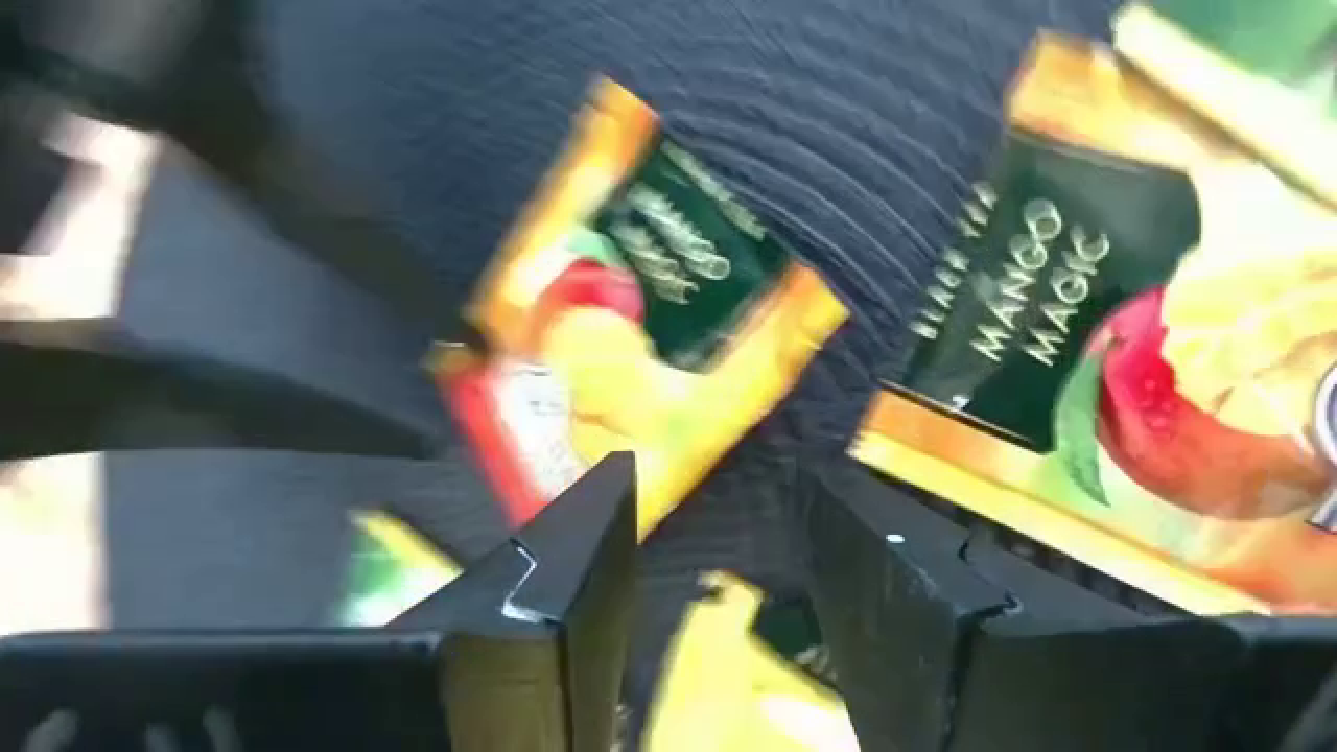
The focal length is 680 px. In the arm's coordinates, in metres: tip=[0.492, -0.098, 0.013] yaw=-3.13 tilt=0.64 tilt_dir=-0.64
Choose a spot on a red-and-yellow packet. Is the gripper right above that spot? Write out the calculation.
Red-and-yellow packet: pixel (627, 312)
Going straight down, the gripper lands at: (758, 479)
Error right in the picture ≈ -0.026 m
Error up in the picture ≈ 0.030 m
Picture right, in the arm's axes = (cos(yaw), sin(yaw)) = (cos(-3.13), sin(-3.13)) = (-1.000, -0.012)
Picture up, in the arm's axes = (-sin(yaw), cos(yaw)) = (0.012, -1.000)
Move = error right · picture right + error up · picture up = -0.026 · (-1.000, -0.012) + 0.030 · (0.012, -1.000) = (0.026, -0.030) m
New position = tip + move = (0.492, -0.098) + (0.026, -0.030) = (0.518, -0.128) m
Distance to move = √(0.026² + (-0.030)²) = 0.040 m
Lined up (within 0.02 m)? 0.040 ≥ 0.02, so no
